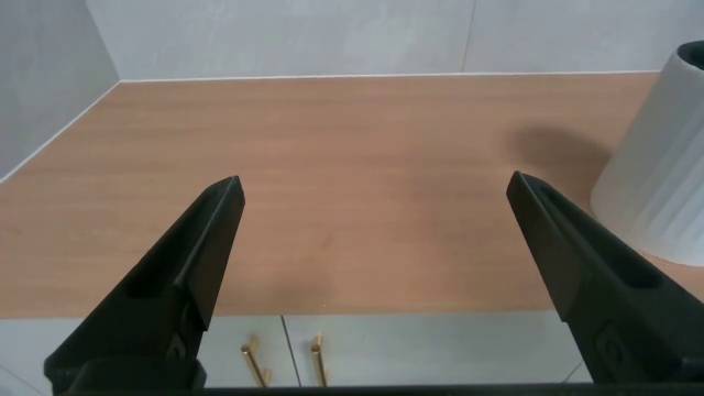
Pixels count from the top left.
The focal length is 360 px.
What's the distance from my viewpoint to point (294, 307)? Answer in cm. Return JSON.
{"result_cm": 33.8}

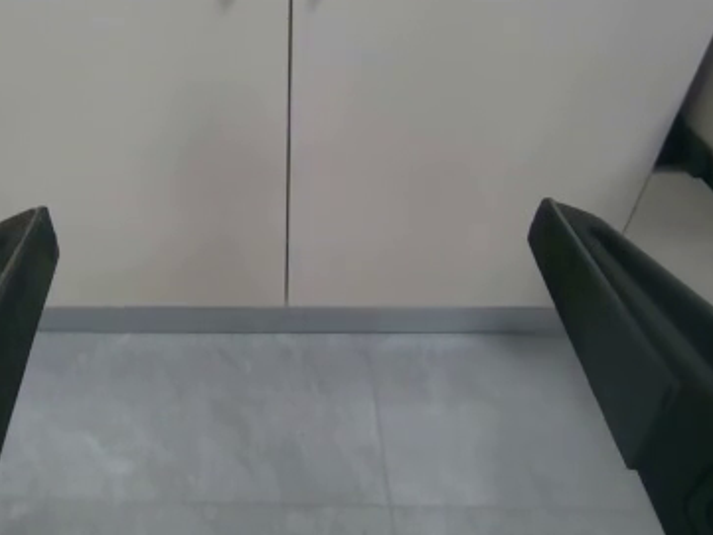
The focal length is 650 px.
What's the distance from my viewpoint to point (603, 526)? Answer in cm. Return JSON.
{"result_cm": 78.8}

